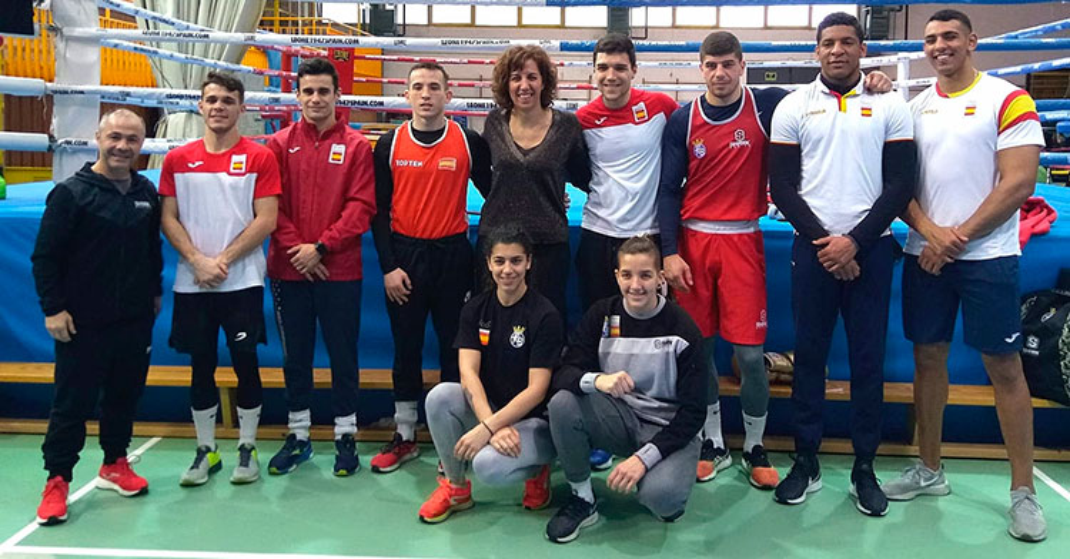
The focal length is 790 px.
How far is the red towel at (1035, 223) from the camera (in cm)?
286.3
